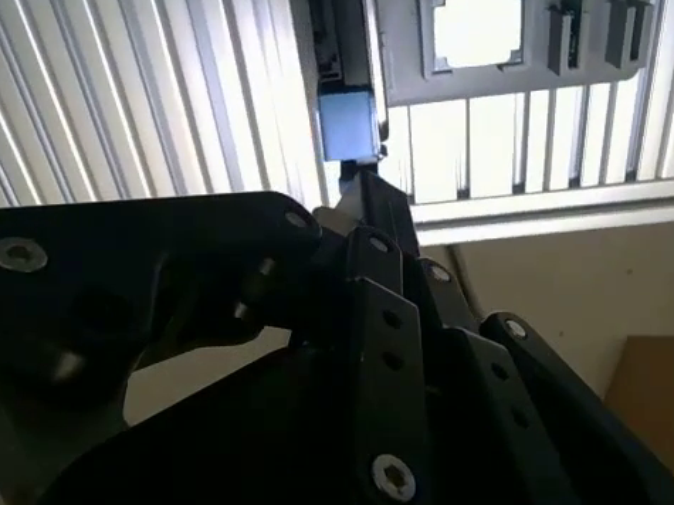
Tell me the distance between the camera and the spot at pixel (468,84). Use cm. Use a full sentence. From where the picture was taken, the spot at pixel (468,84) is about 34.4 cm away.
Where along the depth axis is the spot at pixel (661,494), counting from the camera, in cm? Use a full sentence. Looking through the camera, the spot at pixel (661,494) is about 8.3 cm away.
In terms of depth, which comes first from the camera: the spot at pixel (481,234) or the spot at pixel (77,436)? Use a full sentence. Between the spot at pixel (77,436) and the spot at pixel (481,234), the nearer to the camera turns out to be the spot at pixel (77,436).
